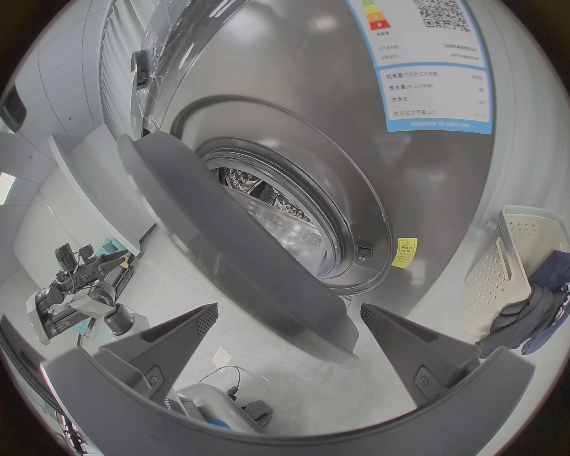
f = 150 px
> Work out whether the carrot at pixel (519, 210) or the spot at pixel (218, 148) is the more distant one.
No carrot in view.
